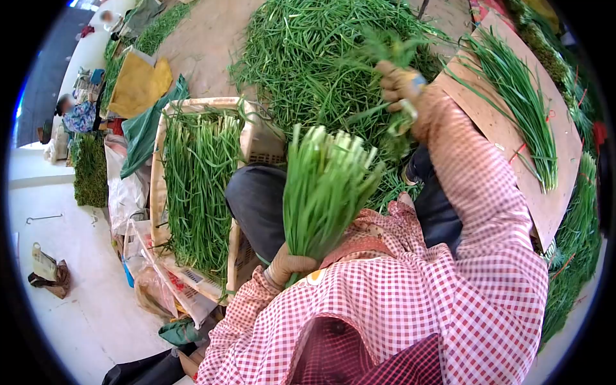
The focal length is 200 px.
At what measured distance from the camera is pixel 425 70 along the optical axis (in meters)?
0.59

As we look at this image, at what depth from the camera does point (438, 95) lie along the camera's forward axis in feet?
0.70

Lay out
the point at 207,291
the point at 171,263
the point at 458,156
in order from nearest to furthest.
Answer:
the point at 458,156, the point at 207,291, the point at 171,263

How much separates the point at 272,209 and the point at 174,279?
74.3 centimetres

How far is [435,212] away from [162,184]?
3.069 feet

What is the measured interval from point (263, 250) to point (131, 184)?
53.79 inches

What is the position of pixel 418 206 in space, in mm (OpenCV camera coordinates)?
(236, 31, 375)

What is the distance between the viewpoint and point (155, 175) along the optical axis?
62.9 cm

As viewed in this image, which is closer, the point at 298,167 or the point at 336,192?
the point at 336,192

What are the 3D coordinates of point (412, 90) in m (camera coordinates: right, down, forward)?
(0.151, -0.146, 0.229)

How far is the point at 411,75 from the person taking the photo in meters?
0.23

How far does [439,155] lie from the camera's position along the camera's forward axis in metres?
0.25

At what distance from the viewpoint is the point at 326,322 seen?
17.6 centimetres

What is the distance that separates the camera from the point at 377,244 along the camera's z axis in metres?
0.31

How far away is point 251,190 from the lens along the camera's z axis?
1.328 feet

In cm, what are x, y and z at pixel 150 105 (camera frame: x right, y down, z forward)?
(-124.7, -67.7, 106.8)

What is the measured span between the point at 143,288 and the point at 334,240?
976 mm

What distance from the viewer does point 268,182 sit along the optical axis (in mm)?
419

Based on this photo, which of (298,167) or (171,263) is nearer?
(298,167)

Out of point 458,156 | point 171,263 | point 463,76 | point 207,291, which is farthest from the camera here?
point 171,263

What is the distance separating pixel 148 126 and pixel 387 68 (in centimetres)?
129.6

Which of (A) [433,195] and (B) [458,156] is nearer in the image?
(B) [458,156]

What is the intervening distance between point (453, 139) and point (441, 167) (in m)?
0.06
